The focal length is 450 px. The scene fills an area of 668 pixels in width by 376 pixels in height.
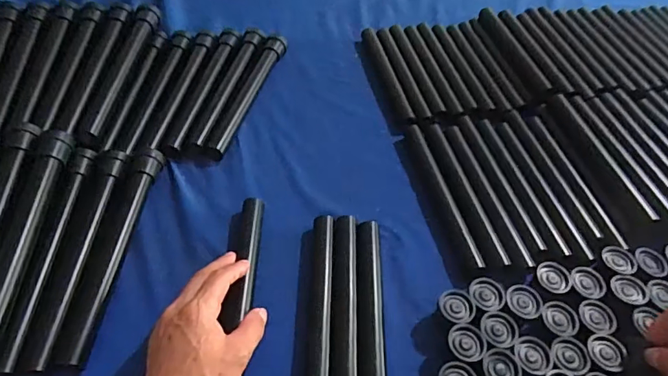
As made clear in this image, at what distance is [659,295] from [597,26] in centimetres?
49.1

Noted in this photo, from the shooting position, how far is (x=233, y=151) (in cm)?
57.5

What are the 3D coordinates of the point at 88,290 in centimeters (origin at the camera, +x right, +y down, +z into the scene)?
(-23.5, 9.7, 43.3)

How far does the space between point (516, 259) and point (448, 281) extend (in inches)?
3.05

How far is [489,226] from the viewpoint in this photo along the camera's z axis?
521 millimetres

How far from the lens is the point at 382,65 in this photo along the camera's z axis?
0.692 metres

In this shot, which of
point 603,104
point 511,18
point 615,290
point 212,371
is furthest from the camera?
point 511,18

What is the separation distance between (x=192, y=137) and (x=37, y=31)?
0.873 feet

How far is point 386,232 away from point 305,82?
0.888ft

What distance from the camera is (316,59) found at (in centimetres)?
70.8

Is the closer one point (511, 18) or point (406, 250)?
point (406, 250)

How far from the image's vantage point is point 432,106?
639 mm

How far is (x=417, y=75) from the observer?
0.678 metres

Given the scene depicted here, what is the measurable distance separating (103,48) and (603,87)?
2.303 feet

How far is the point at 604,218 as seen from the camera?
537 millimetres

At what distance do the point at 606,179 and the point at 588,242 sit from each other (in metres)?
0.101

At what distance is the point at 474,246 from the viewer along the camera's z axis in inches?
19.78

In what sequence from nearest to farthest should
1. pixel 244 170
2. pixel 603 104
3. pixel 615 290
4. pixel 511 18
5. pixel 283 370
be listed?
pixel 283 370, pixel 615 290, pixel 244 170, pixel 603 104, pixel 511 18

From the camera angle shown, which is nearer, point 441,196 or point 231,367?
point 231,367

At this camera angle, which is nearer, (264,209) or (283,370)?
(283,370)

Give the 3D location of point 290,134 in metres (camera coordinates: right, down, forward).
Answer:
(-0.057, -0.071, 0.605)

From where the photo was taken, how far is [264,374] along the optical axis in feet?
1.340

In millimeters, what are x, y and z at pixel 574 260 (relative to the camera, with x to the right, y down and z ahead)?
(266, 80, 501)
